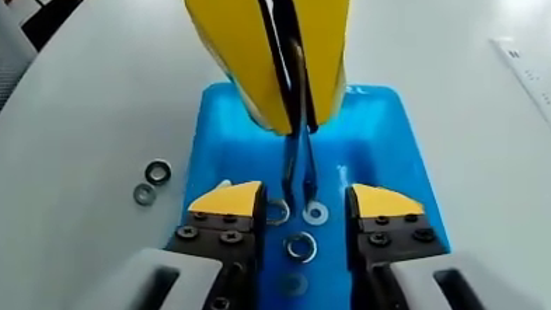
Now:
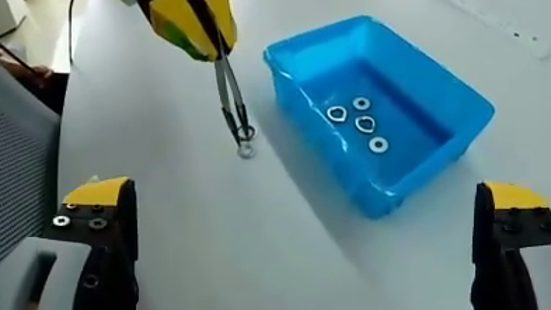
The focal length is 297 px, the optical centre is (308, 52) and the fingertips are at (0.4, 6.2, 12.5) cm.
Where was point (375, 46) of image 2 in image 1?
[382, 133]
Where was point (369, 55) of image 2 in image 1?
[373, 140]
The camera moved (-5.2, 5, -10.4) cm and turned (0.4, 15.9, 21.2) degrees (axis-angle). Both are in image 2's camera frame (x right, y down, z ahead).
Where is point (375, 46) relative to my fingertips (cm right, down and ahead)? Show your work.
In image 1: (382, 133)
Lens distortion: small
Without the rotation = (382, 133) rotated by (-0.4, -15.9, -21.2) degrees = (323, 116)
Shift in y = 116 - 46 = 70 px
Pixels from centre = 116 - 52 = 64 px
Depth = (focal length · move down - pixels from centre · move ahead) / shift = (297 · 5 - 64 · (-10.4)) / 70 = (1485 - (-665.6)) / 70 = 2150.6 / 70 = 30.7 cm
Right of the camera = (x - centre x) · depth / focal length = (375 - 308) · 30.7 / 297 = 6.9 cm
Down from the camera = (y - centre y) · depth / focal length = (46 - 52) · 30.7 / 297 = -0.6 cm
Offset = (right, down, depth) - fingertips = (6.9, -0.6, 30.7) - (0.4, 6.2, 12.5) = (6.5, -6.8, 18.2) cm
Between the fingers? no
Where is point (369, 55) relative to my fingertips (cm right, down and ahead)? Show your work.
In image 1: (373, 140)
Lens distortion: small
Without the rotation = (373, 140) rotated by (-0.4, -15.9, -21.2) degrees = (318, 125)
Shift in y = 125 - 55 = 70 px
Pixels from centre = 125 - 52 = 73 px
Depth = (focal length · move down - pixels from centre · move ahead) / shift = (297 · 5 - 73 · (-10.4)) / 70 = (1485 - (-759.2)) / 70 = 2244.2 / 70 = 32.1 cm
Right of the camera = (x - centre x) · depth / focal length = (369 - 308) · 32.1 / 297 = 6.6 cm
Down from the camera = (y - centre y) · depth / focal length = (55 - 52) · 32.1 / 297 = 0.3 cm
Offset = (right, down, depth) - fingertips = (6.6, 0.3, 32.1) - (0.4, 6.2, 12.5) = (6.2, -5.9, 19.6) cm
Between the fingers? no
